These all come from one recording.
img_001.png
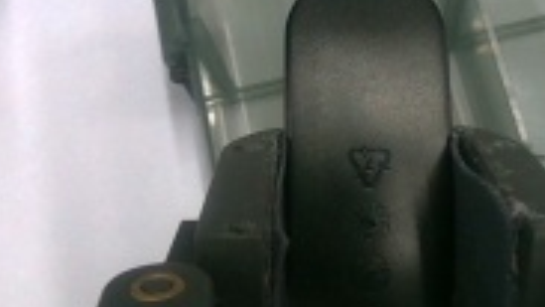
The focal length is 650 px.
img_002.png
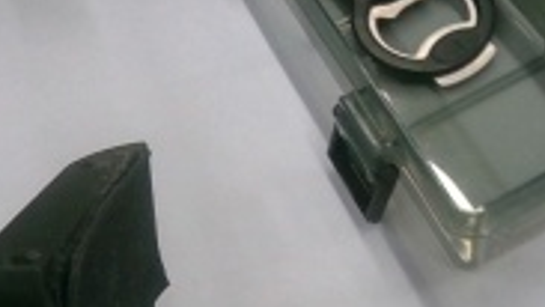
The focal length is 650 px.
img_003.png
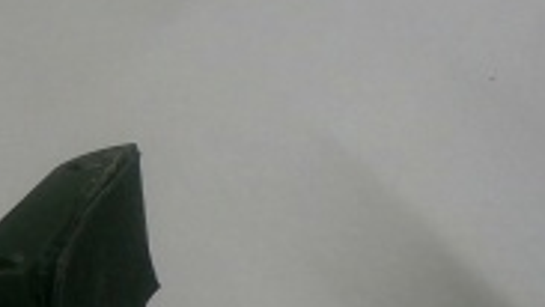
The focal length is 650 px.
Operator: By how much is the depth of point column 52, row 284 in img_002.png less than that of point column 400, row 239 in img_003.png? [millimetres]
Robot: 77 millimetres
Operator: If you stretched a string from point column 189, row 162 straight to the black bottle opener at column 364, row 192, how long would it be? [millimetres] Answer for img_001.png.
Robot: 99 millimetres
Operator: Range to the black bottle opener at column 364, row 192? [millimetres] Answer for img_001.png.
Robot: 89 millimetres
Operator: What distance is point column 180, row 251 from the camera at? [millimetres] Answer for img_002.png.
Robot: 197 millimetres
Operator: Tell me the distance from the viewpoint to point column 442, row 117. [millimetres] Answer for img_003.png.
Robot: 164 millimetres
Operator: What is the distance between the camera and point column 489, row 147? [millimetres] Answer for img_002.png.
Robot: 190 millimetres
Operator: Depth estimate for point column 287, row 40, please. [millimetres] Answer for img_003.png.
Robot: 194 millimetres
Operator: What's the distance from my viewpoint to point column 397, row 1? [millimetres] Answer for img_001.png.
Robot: 98 millimetres
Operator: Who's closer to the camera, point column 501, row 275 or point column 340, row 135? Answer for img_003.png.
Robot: Point column 501, row 275
